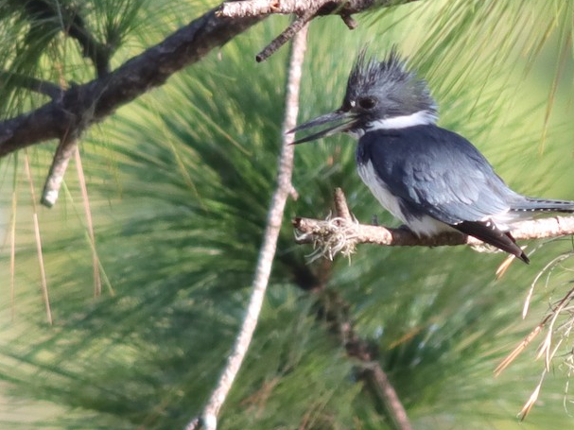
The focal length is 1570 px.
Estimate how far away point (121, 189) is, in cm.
204.6
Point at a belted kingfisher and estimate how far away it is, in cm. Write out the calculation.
Position in the image: (424, 160)
Opposite edges: (344, 92), (529, 260)
Span in pixels = sqrt((529 - 344)**2 + (260 - 92)**2) = 250 px
Real span ~ 30.2 cm
Depth = focal length * real span / span in pixels = 1570 * 30.2 / 250 = 189.7 cm
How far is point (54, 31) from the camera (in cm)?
188.1
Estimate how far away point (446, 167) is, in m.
1.876
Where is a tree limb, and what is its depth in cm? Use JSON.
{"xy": [219, 387], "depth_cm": 152.5}
